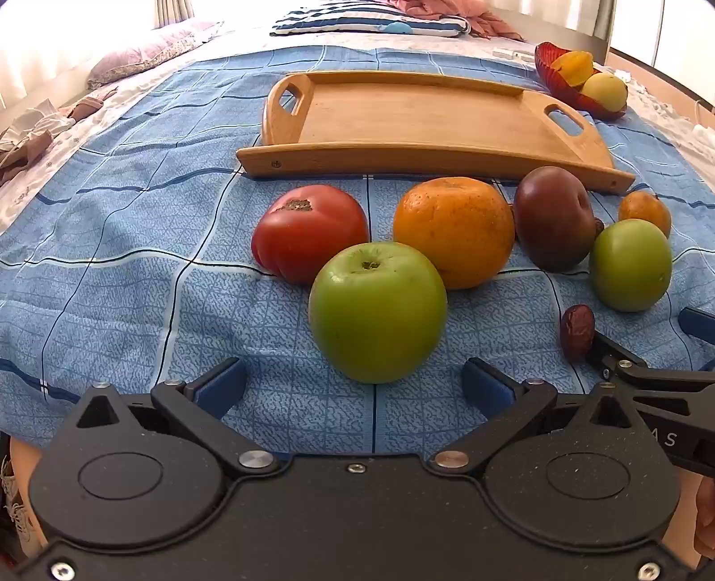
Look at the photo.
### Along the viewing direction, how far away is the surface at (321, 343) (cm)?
approx. 13 cm

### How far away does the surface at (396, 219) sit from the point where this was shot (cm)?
approx. 17 cm

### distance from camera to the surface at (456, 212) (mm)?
approx. 157 mm

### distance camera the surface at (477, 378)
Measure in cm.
approx. 12 cm

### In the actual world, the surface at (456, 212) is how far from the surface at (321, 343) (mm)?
approx. 90 mm

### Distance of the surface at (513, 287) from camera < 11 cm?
no

